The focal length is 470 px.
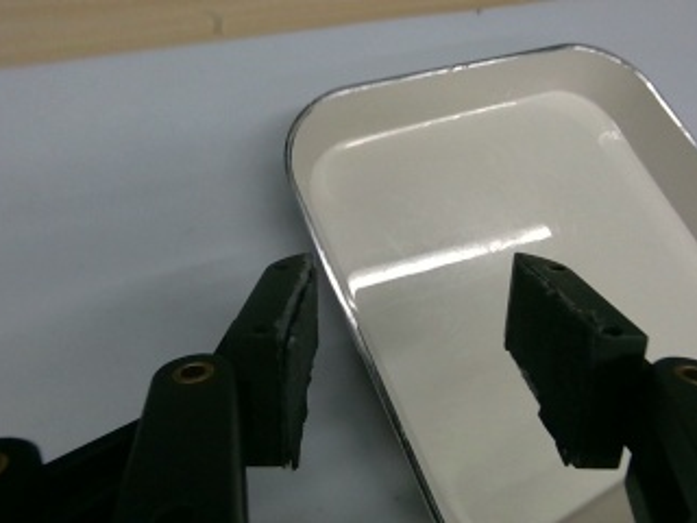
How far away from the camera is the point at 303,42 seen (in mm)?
192

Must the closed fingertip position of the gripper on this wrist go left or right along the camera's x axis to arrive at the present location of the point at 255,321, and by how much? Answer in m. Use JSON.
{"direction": "left", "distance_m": 0.030}

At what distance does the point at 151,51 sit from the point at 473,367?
0.16 metres

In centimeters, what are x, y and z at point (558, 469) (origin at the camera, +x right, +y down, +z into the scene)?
(6.4, 6.3, 14.0)

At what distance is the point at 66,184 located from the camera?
0.15m

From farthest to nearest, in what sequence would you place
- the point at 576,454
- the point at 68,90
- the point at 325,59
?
the point at 325,59, the point at 68,90, the point at 576,454

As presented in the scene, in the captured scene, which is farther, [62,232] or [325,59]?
[325,59]

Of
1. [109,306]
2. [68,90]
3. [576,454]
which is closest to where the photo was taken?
[576,454]

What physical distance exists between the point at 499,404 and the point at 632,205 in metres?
0.10

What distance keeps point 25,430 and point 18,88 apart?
0.370ft

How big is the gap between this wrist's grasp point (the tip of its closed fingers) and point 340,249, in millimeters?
49

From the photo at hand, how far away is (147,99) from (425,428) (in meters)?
0.14

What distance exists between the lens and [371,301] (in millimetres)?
152

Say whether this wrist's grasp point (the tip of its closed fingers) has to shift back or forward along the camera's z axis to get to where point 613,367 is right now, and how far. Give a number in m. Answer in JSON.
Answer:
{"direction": "back", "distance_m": 0.045}

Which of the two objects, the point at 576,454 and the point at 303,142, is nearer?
the point at 576,454

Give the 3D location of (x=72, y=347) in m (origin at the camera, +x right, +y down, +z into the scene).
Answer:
(-0.076, 0.024, 0.134)

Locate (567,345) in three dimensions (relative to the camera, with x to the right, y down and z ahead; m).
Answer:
(0.036, 0.014, 0.076)

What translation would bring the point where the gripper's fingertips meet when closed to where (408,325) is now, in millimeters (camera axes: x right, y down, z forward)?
(4, 13, 38)

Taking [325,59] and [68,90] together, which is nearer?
[68,90]

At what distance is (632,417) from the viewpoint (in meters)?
0.07

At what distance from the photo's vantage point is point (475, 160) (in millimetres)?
180

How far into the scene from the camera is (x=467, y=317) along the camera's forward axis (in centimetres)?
15.4

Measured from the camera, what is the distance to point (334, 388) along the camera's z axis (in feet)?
0.46

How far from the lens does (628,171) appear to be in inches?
7.44

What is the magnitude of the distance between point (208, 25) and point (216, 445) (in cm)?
18.8

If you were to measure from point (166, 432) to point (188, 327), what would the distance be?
0.286ft

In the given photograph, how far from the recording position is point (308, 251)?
155 millimetres
